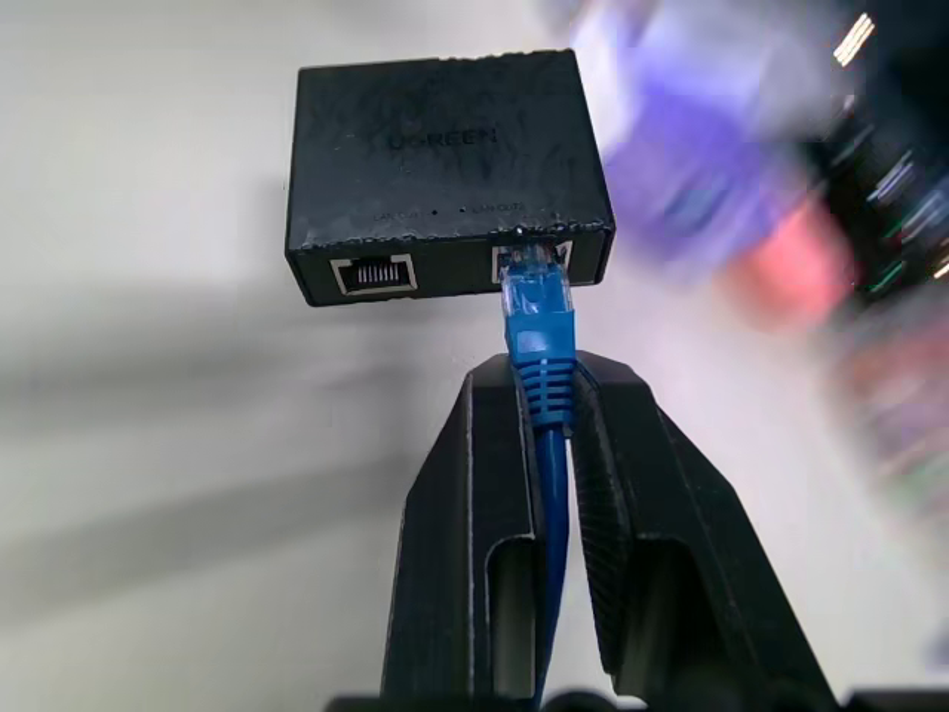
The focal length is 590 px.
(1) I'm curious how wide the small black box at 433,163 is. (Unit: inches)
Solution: 2.3 inches
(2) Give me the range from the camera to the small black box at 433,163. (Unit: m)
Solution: 0.110 metres
